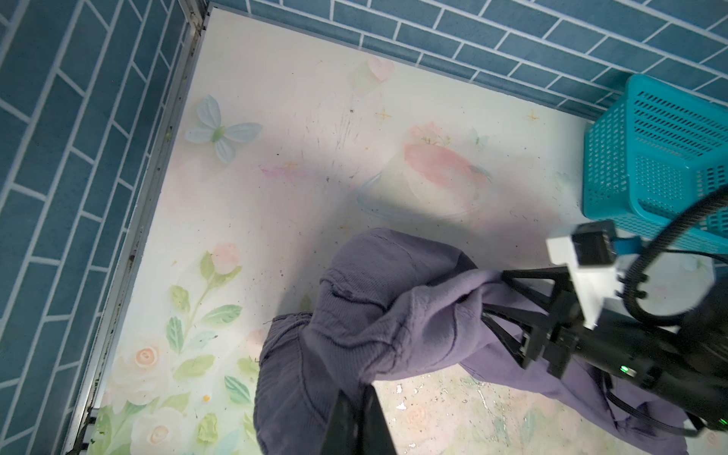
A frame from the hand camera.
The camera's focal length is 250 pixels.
Q1. please estimate depth for the point at (x=607, y=412)
A1. I'd say 38.3 cm.

Q2. Which has more distance from the camera: the point at (x=64, y=318) or the point at (x=489, y=431)?
A2. The point at (x=489, y=431) is the farther one.

Q3. Which one is farther, camera-wise: the point at (x=146, y=390) or the point at (x=218, y=147)?
A3. The more distant is the point at (x=218, y=147).

Q4. Given the point at (x=560, y=320) and the point at (x=277, y=170), return the one farther from the camera.
A4. It's the point at (x=277, y=170).

